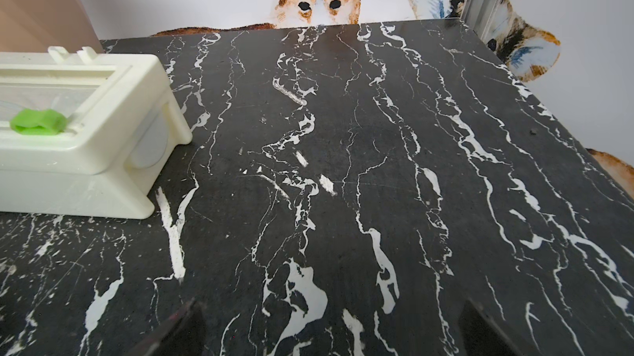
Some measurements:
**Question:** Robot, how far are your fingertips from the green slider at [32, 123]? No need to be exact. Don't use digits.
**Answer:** seventeen centimetres

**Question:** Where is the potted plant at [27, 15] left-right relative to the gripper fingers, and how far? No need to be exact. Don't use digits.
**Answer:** twenty-six centimetres left

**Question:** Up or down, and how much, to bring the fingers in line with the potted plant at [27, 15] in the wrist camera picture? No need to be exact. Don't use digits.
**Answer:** nine centimetres up

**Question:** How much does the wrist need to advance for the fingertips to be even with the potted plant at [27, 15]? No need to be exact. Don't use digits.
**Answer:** nineteen centimetres

